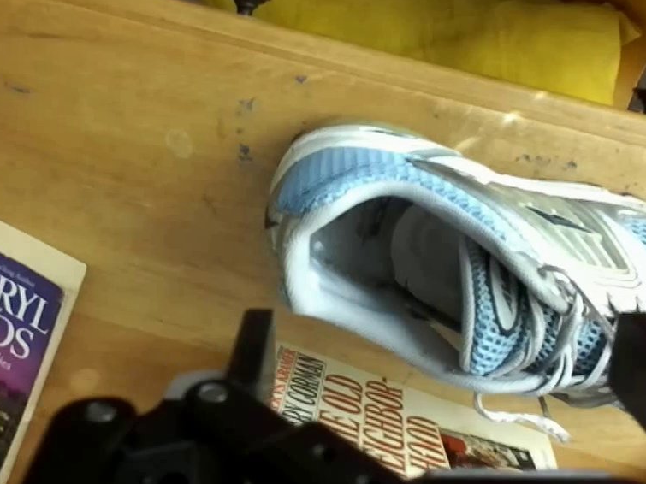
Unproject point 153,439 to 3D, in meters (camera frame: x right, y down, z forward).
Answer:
(-0.030, 0.035, 0.110)

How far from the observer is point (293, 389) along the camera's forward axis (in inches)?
13.15

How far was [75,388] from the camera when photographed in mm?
405

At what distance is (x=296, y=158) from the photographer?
0.28 meters

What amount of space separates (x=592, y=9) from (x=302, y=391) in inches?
17.04

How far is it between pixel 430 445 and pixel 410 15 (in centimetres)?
37.9

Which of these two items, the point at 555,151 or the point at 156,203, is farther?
the point at 156,203

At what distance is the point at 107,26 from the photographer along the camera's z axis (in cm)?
33.1

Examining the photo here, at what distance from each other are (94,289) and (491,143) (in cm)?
24.5

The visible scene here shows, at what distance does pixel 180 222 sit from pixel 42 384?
137 millimetres

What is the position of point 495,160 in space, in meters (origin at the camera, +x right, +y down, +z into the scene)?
(0.090, -0.042, 0.329)

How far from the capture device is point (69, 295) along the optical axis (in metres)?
0.36

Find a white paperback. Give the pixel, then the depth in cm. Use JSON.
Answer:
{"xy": [360, 400], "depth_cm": 34.3}

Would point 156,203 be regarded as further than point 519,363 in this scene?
Yes

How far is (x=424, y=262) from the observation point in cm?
28.8

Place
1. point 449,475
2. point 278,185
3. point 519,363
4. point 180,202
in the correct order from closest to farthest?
point 449,475 < point 519,363 < point 278,185 < point 180,202

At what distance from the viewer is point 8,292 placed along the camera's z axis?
1.167ft

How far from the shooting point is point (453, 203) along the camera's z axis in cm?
24.8
